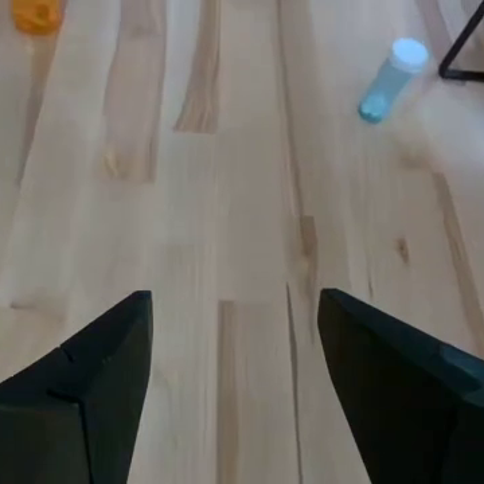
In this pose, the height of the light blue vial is 0.062 metres.
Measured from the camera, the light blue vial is 0.297 metres away.
